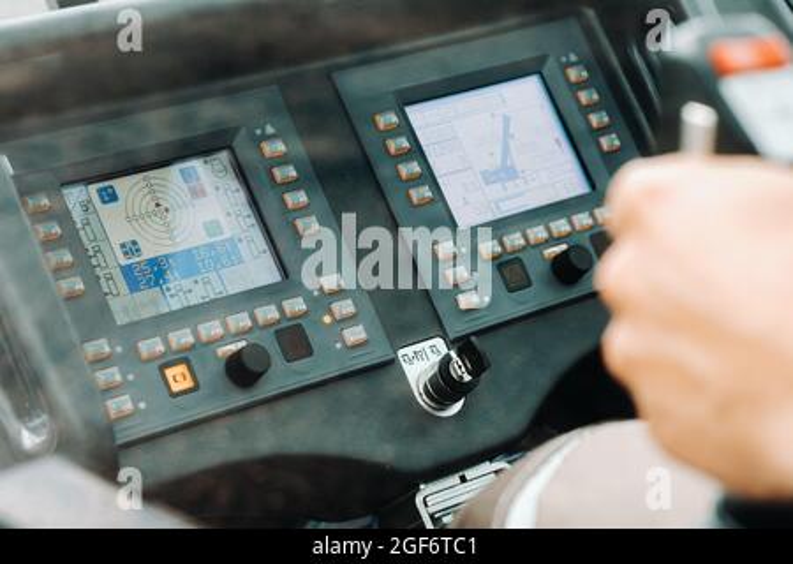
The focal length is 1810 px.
[request] How far would I have to move to get from the screen with diagram display at <171, 237> to the right display screen at <499, 150> in a straight line?
(A) 15.5 cm (B) 36.2 cm (C) 23.7 cm (D) 10.1 cm
[reply] (C)
[request] I'm wondering whether the right display screen at <499, 150> is less wide than 5.9 cm.
(A) No (B) Yes
[reply] (A)
[request] What distance is the screen with diagram display at <171, 237> from the camera at?
(A) 261.6 cm (B) 113.1 cm (C) 172.0 cm (D) 397.8 cm
[reply] (B)
[request] Is the breadth of the screen with diagram display at <171, 237> smaller than 6 cm?
(A) Yes (B) No
[reply] (B)
